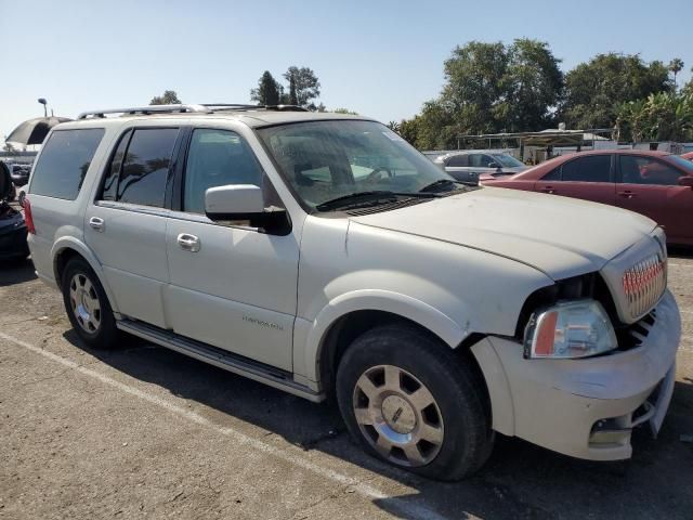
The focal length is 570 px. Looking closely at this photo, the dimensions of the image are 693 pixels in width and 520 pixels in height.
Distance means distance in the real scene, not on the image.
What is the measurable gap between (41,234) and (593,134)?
35.3 meters

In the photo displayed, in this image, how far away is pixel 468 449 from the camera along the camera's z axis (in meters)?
2.56

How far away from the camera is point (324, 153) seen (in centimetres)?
350

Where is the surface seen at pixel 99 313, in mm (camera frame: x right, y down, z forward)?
(-2006, 435, 4594)

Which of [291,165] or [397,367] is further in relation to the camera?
[291,165]

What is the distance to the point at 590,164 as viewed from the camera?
8.27m

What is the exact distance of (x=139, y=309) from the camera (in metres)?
4.09

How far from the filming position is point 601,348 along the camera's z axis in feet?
7.77

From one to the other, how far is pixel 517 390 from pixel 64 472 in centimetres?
241

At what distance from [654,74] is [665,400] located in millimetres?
74736

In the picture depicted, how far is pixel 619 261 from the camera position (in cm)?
254

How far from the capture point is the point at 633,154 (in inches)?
314

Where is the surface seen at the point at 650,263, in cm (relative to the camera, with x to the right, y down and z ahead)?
(152, 2, 284)

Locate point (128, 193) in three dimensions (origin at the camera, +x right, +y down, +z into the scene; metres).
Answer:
(-1.59, -0.49, 4.14)

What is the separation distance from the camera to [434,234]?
2658 millimetres

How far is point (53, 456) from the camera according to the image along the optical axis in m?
3.22

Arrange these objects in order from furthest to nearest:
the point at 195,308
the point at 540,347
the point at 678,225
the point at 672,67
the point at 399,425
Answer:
the point at 672,67, the point at 678,225, the point at 195,308, the point at 399,425, the point at 540,347

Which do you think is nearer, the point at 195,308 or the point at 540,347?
the point at 540,347

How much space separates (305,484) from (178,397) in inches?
56.8

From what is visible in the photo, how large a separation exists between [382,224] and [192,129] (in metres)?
1.69

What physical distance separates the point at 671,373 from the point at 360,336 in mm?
1570

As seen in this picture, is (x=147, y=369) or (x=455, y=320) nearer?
(x=455, y=320)

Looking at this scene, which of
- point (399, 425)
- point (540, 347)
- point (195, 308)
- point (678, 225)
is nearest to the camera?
point (540, 347)
